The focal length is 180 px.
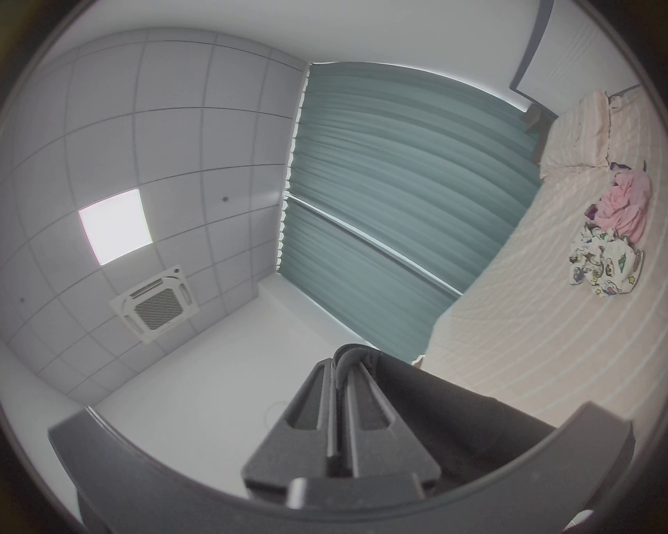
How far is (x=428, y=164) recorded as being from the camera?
4.532 ft

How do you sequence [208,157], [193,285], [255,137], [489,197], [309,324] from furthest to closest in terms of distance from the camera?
1. [309,324]
2. [193,285]
3. [255,137]
4. [208,157]
5. [489,197]

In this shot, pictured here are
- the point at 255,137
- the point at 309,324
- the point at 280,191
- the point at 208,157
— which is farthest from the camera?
the point at 309,324

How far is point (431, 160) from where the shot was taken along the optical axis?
1347 millimetres

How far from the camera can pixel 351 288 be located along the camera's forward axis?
99.11 inches

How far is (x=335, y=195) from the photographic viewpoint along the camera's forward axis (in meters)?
2.08

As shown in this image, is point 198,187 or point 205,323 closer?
point 198,187

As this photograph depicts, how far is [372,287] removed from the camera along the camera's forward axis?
2.31 meters

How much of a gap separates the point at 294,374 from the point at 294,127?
3406 millimetres

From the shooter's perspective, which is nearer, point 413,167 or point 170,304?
point 413,167

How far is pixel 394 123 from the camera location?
53.93 inches

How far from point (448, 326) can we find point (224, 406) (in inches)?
111.42

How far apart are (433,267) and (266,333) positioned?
258.5 cm

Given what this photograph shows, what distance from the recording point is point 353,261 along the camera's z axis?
91.41 inches

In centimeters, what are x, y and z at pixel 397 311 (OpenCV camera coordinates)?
(83.6, 56.6, 222.4)

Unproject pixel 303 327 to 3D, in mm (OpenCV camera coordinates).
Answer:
(-478, 974, 2838)

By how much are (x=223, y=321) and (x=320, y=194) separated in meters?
2.58

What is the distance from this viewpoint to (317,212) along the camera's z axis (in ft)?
7.66

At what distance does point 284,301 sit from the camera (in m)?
3.05

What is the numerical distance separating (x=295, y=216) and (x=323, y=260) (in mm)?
772

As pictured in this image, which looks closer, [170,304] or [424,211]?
[424,211]

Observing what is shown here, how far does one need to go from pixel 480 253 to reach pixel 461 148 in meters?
0.96

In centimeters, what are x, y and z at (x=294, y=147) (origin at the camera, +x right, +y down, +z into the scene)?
(-52.2, -159.7, 211.1)
